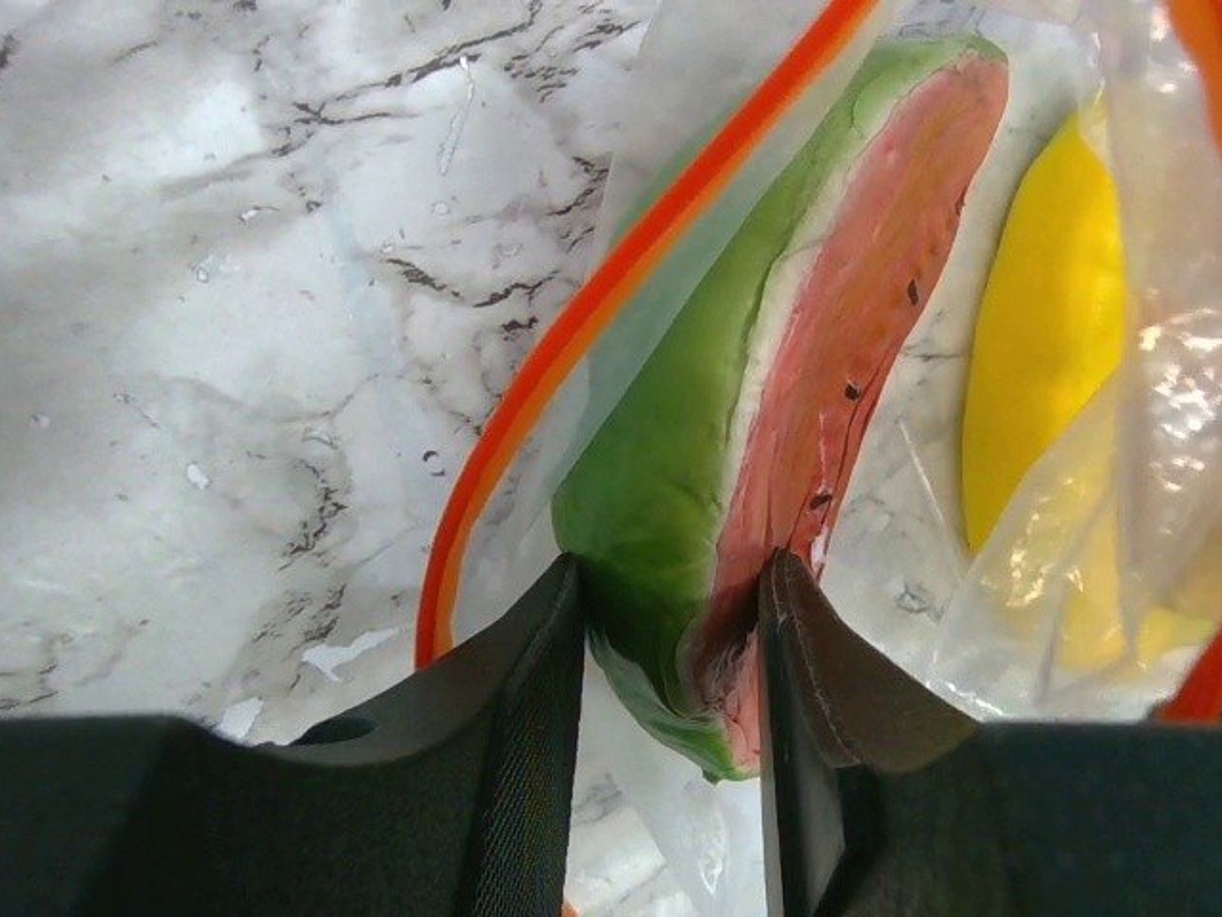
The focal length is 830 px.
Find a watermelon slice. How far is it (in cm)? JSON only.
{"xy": [705, 482], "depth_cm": 11.6}
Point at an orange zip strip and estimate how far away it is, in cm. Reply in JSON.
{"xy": [688, 199], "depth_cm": 12.6}
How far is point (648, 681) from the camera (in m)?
0.132
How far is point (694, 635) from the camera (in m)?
0.125
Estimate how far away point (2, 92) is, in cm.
12.1
